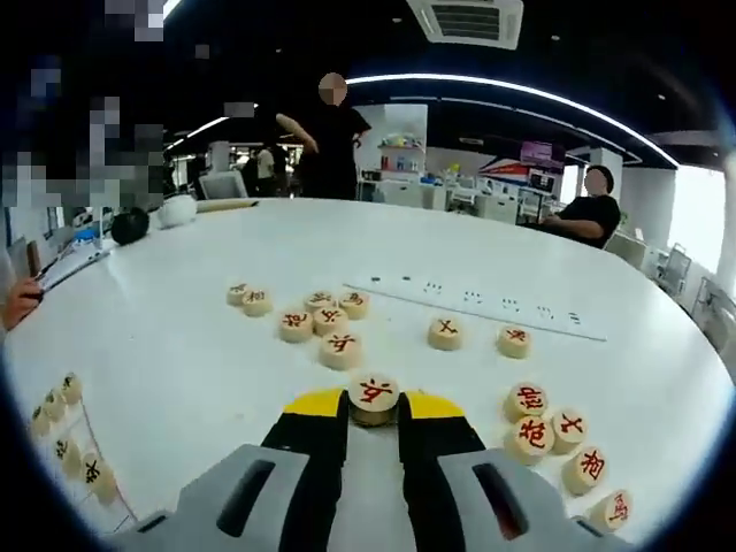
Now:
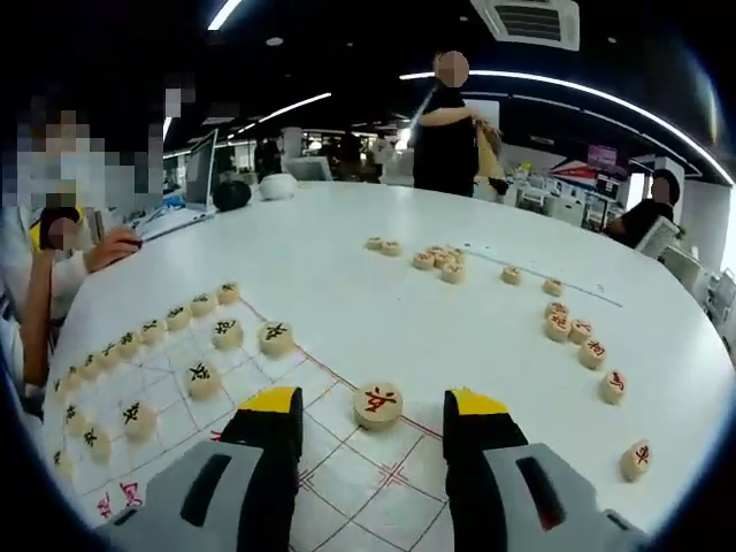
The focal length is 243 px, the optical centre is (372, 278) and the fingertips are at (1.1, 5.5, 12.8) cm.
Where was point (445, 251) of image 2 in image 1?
[335, 301]
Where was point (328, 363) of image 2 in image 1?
out of view
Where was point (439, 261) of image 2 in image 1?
[320, 326]
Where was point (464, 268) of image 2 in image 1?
[365, 328]
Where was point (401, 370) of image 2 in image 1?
out of view
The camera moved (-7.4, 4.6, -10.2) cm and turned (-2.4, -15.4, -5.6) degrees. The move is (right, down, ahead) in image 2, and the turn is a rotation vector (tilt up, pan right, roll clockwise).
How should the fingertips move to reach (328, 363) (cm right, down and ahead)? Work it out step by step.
Same point in image 1: out of view, so can't triangulate
Estimated depth ≈ 15.4 cm
Right of the camera ≈ -2.9 cm
Down from the camera ≈ 5.7 cm
From the fingertips = (right, down, depth) − fingertips = (-2.9, 5.7, 15.4) − (1.1, 5.5, 12.8) = (-4.0, 0.2, 2.6) cm
Would the fingertips close on that exact spot? no
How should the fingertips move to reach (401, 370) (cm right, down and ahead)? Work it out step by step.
Same point in image 1: out of view, so can't triangulate
Estimated depth ≈ 15.0 cm
Right of the camera ≈ 2.0 cm
Down from the camera ≈ 6.0 cm
From the fingertips = (right, down, depth) − fingertips = (2.0, 6.0, 15.0) − (1.1, 5.5, 12.8) = (0.9, 0.5, 2.2) cm
Would the fingertips close on that exact spot? no
